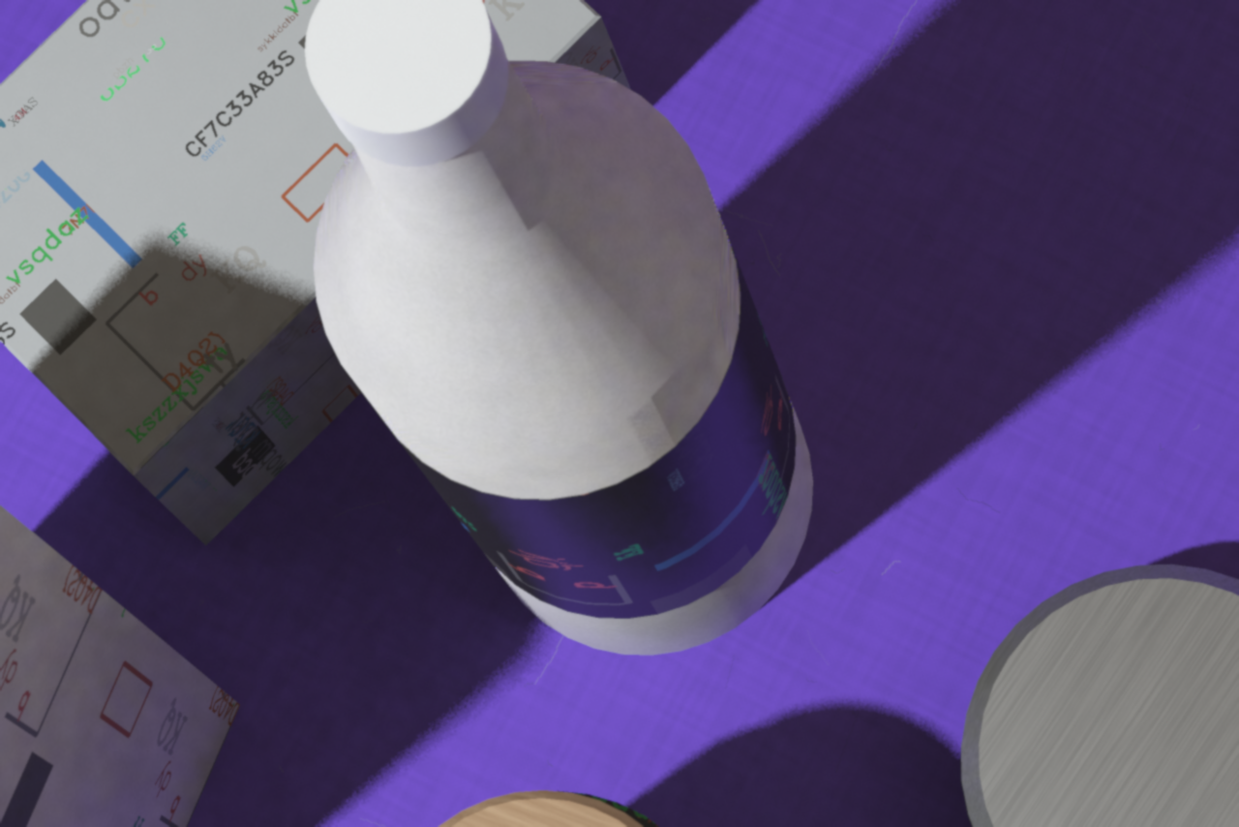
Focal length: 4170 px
Question: Does the point at (724, 416) sit beyond the 200 centimeters mark from the camera?
Answer: no

Question: Which is farther from the spot the photo was taken from, the point at (642, 623) or the bottle at pixel (555, 327)?
Answer: the point at (642, 623)

Question: Tell me the distance from the camera to the point at (68, 555).
Answer: approximately 96.5 centimeters

Question: How far away does the point at (62, 733) sit from the point where this was shot?
Answer: approximately 84.0 centimeters

Question: What's the camera depth reading for the point at (710, 183)?
Answer: approximately 96.6 centimeters

